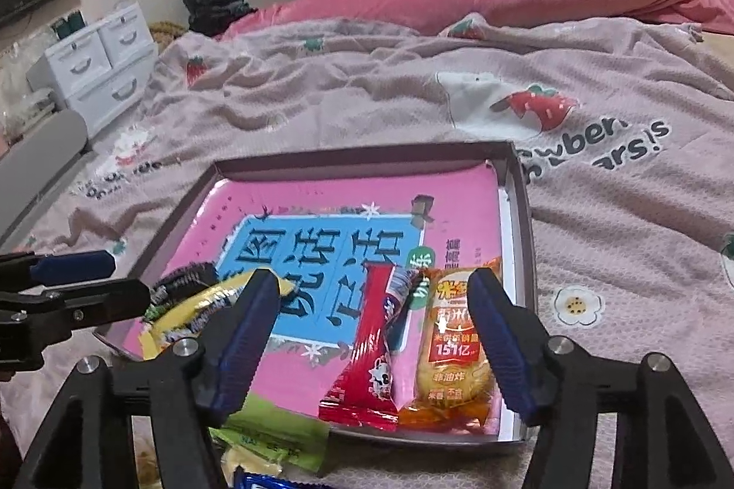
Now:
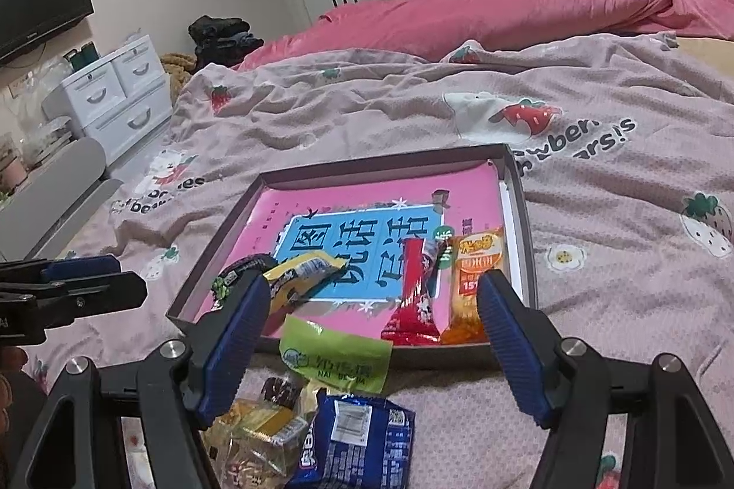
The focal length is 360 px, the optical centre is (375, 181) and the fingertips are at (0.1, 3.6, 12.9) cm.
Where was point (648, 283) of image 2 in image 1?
[682, 354]
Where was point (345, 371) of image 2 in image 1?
[273, 442]
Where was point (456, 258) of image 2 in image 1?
[433, 303]
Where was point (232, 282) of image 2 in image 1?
[162, 301]
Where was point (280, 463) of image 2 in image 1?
out of view
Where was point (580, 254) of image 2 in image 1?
[597, 303]
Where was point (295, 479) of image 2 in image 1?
out of view
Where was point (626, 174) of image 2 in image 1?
[659, 195]
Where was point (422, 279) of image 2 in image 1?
[384, 329]
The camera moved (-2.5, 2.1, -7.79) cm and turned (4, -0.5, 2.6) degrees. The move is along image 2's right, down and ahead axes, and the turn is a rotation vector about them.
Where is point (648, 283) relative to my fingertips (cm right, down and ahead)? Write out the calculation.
In image 1: (682, 354)
Lens distortion: too large to triangulate
Estimated depth ≈ 19.2 cm
Right of the camera ≈ 19.3 cm
Down from the camera ≈ 7.3 cm
Offset = (right, down, depth) - fingertips = (19.3, 7.3, 19.2) - (0.1, 3.6, 12.9) = (19.2, 3.7, 6.3) cm
If I closed now, would that point be between the fingertips? no
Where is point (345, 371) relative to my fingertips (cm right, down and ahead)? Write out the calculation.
In image 1: (273, 442)
Lens distortion: too large to triangulate
Estimated depth ≈ 21.4 cm
Right of the camera ≈ -2.0 cm
Down from the camera ≈ 12.6 cm
Offset = (right, down, depth) - fingertips = (-2.0, 12.6, 21.4) - (0.1, 3.6, 12.9) = (-2.1, 9.0, 8.5) cm
If I closed now, would that point be between the fingertips? no
